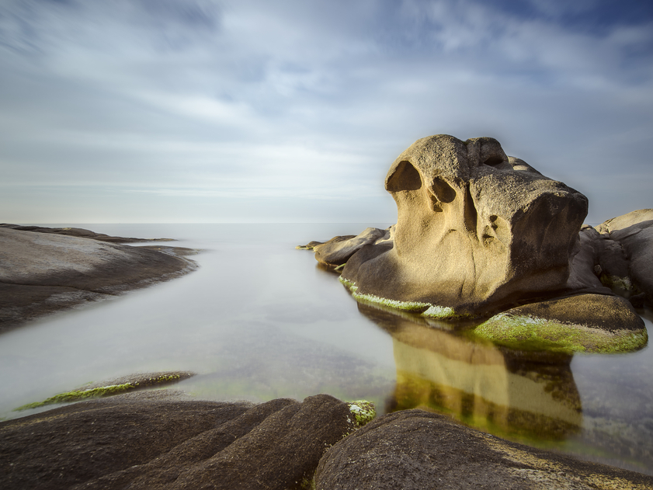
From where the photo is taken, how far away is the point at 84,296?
7445 mm

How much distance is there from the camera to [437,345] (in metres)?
5.43

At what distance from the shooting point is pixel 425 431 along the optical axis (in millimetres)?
2312

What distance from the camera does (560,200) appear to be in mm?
5544

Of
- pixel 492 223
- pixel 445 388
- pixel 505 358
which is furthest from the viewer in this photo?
pixel 492 223

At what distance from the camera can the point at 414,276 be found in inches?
315

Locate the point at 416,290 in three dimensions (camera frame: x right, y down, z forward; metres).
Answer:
(2.10, 1.04, 7.66)

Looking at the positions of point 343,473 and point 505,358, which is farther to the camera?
point 505,358

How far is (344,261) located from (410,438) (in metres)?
12.5

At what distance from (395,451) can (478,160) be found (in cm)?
617

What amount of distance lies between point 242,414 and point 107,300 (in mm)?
6389

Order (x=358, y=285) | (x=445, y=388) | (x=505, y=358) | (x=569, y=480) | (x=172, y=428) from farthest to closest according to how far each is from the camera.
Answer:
(x=358, y=285) → (x=505, y=358) → (x=445, y=388) → (x=172, y=428) → (x=569, y=480)

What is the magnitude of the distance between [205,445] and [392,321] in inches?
196

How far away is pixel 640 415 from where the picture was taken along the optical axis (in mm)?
3244

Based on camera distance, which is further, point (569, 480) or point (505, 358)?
point (505, 358)

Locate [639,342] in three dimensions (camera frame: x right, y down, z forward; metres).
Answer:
(4.72, 1.47, 4.92)

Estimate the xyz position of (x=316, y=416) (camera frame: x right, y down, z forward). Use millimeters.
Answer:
(-77, 1461, 2869)

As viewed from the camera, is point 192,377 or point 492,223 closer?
point 192,377

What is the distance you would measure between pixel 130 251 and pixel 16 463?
1059cm

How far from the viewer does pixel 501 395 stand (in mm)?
3764

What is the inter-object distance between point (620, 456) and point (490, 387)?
139 centimetres

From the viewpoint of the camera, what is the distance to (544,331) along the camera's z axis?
5267 millimetres

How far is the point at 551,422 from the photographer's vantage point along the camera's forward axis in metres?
3.17
